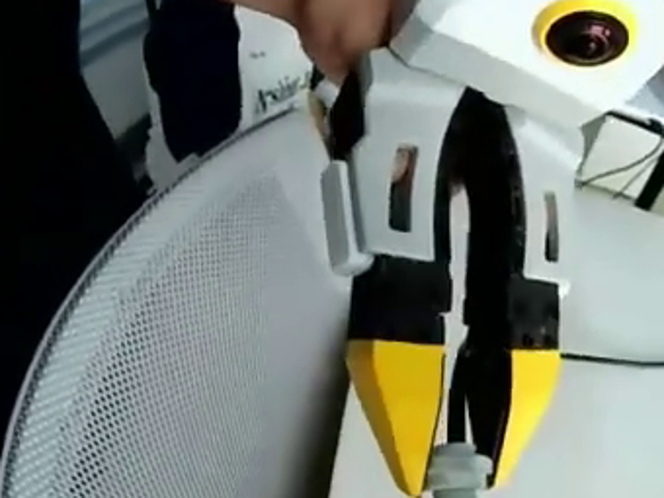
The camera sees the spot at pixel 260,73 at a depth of 64.4 cm.
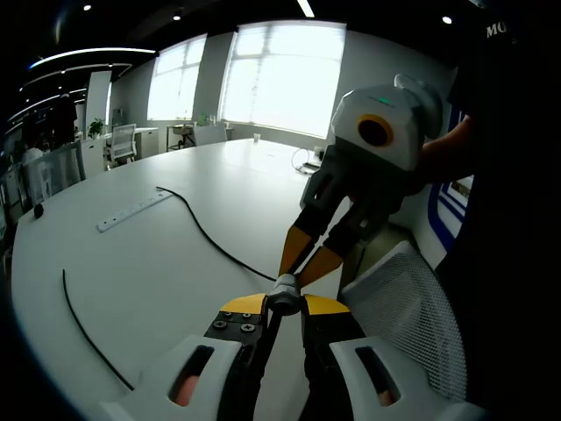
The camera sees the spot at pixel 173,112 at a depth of 307.0 cm.
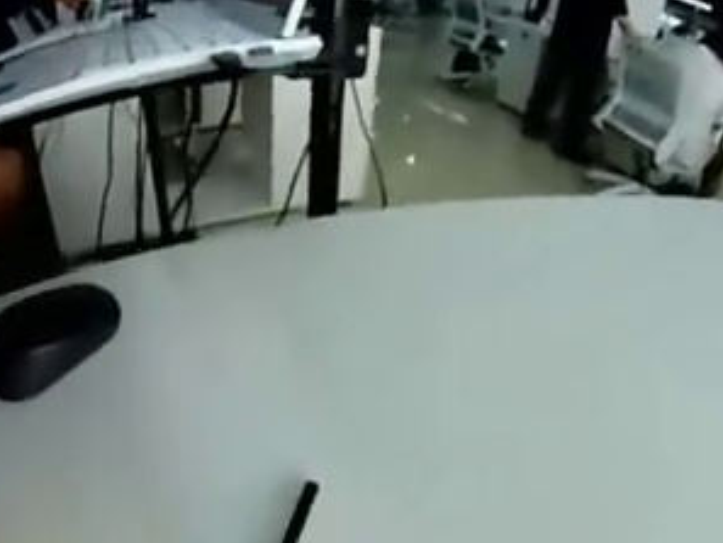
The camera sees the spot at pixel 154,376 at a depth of 27.1 cm.
